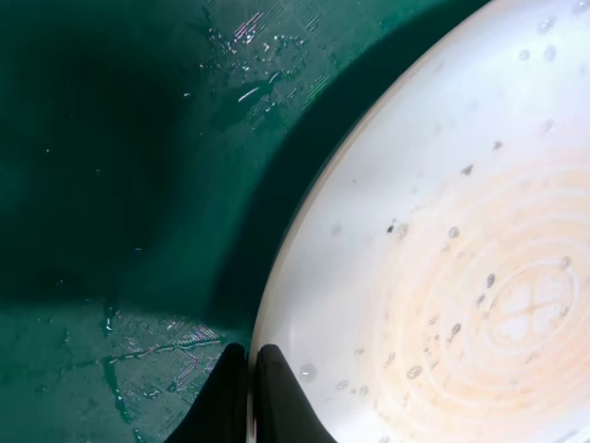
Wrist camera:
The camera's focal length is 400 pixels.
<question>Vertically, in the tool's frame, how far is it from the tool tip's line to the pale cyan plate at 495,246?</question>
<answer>0.7 inches up</answer>
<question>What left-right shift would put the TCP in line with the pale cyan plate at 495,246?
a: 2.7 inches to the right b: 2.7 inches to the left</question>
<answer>a</answer>
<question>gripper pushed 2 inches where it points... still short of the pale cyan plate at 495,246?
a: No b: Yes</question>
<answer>a</answer>
